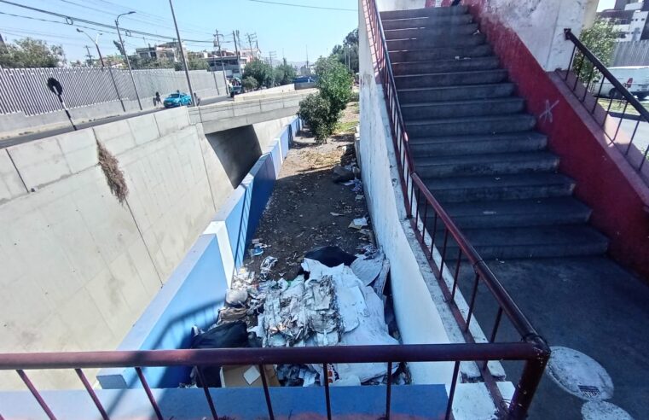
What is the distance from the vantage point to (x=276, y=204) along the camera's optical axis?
876cm

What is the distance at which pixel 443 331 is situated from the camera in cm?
210

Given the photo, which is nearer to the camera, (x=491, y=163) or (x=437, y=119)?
(x=491, y=163)

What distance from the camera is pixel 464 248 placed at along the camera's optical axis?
1777mm

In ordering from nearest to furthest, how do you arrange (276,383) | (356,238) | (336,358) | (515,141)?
(336,358)
(276,383)
(515,141)
(356,238)

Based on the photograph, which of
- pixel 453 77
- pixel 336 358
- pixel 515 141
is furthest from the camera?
pixel 453 77

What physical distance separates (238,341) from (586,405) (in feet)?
10.7

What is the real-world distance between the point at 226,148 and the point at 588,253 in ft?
44.8

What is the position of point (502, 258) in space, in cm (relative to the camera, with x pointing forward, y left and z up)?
(305, -189, -51)

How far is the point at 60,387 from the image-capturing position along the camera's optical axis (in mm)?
4617

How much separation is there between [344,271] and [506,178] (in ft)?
8.34

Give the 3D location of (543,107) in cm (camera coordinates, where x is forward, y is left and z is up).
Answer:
(383, -292, 137)

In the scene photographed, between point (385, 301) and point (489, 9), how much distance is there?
5.31m

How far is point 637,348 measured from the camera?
214 centimetres

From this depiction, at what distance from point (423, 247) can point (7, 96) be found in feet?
55.9

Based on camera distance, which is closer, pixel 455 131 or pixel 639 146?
pixel 455 131

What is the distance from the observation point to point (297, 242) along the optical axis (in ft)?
21.8

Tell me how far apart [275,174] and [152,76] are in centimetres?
2109

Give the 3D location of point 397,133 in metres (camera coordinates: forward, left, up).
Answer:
(3.93, -1.00, 1.04)

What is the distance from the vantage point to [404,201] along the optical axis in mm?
3396

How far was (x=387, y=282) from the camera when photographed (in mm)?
4461

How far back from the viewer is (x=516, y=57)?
14.3ft

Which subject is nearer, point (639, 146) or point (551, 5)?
point (551, 5)
